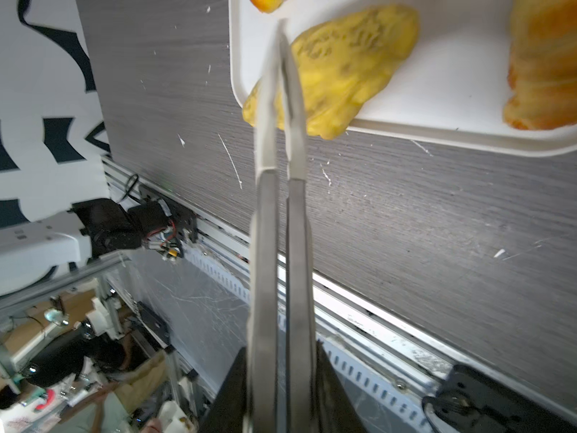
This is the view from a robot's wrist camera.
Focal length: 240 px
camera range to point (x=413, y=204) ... 218 mm
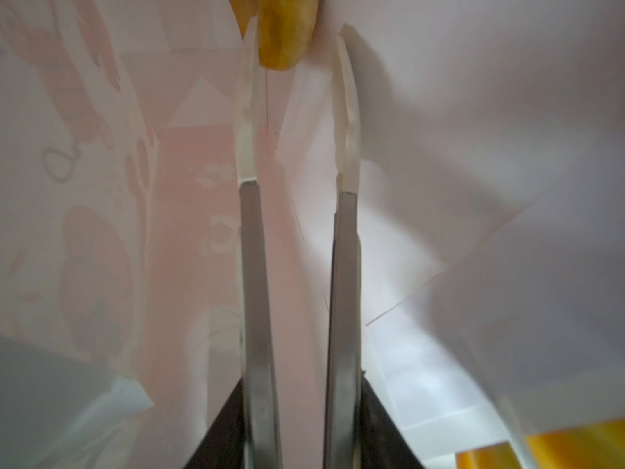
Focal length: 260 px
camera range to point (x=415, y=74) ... 92 mm
